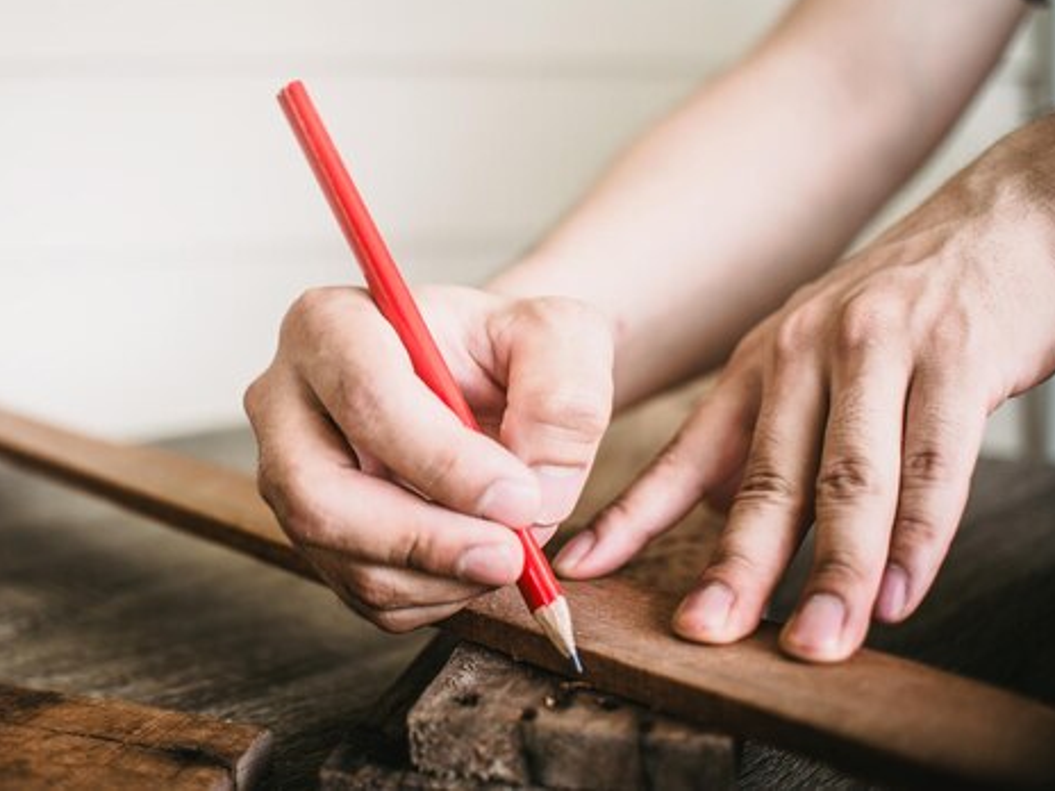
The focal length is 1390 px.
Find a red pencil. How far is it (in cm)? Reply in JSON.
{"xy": [414, 337], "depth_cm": 35.4}
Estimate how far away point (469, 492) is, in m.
0.321
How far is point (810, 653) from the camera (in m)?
0.311
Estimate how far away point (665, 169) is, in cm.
51.4
